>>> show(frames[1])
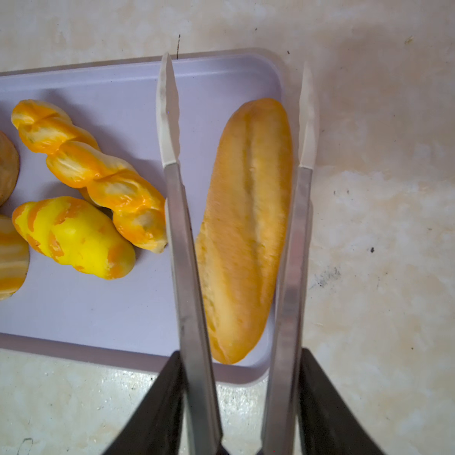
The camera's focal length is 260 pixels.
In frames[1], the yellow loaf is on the left.
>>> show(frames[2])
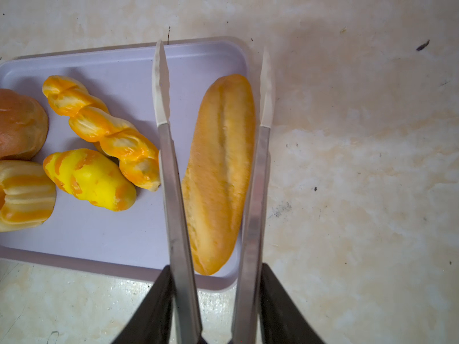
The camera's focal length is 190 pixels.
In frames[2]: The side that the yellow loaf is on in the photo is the left.
